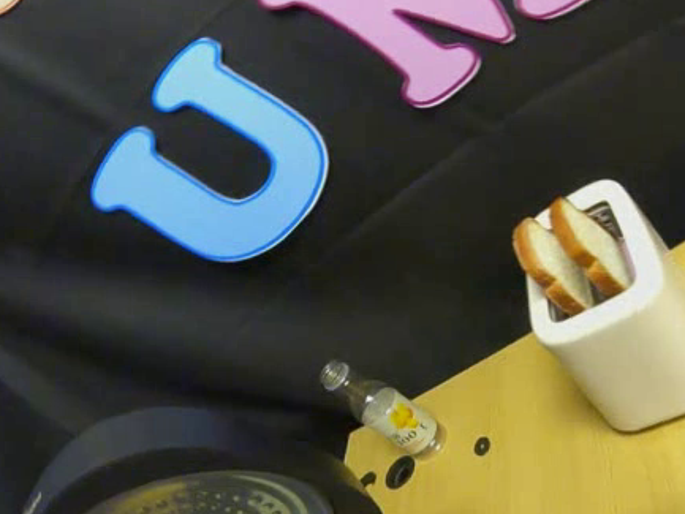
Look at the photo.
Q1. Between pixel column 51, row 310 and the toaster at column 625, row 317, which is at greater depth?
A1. Pixel column 51, row 310 is farther.

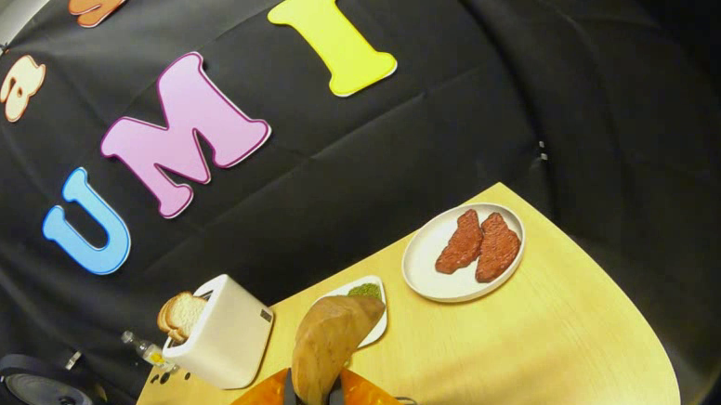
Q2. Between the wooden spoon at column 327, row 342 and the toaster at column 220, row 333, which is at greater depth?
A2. The toaster is farther.

